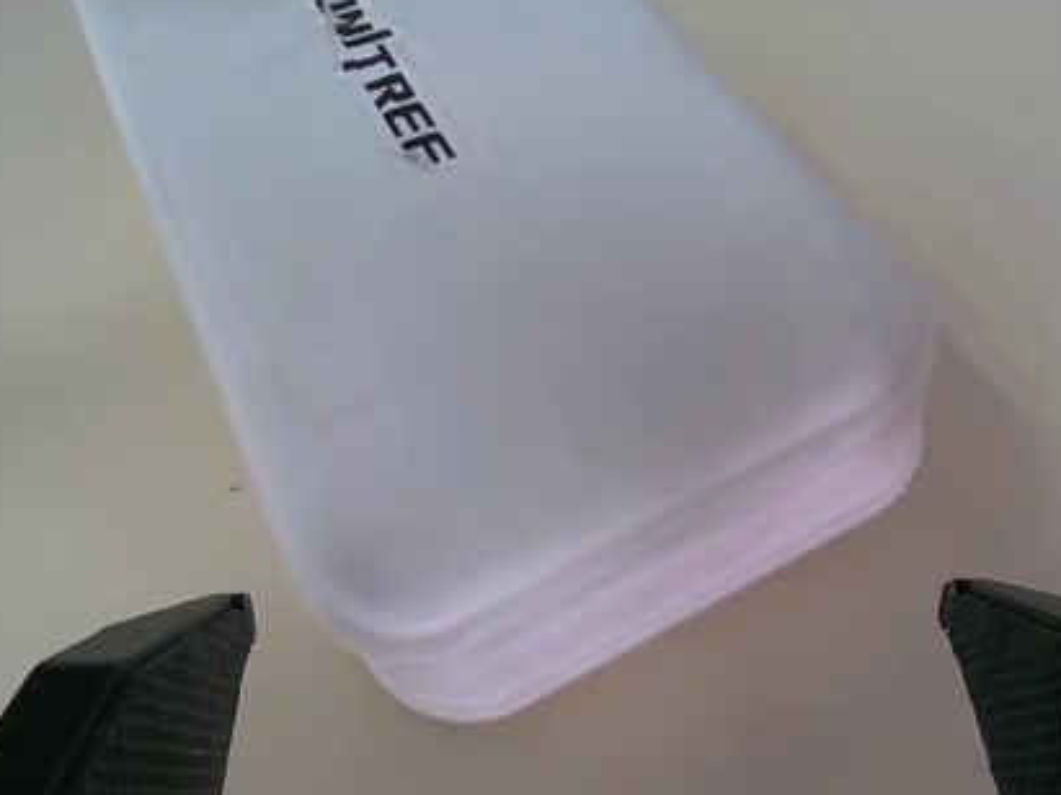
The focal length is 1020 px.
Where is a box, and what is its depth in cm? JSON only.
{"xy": [489, 272], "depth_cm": 13.3}
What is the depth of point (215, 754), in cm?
9.1
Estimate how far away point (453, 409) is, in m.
0.122
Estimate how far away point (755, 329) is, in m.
0.120
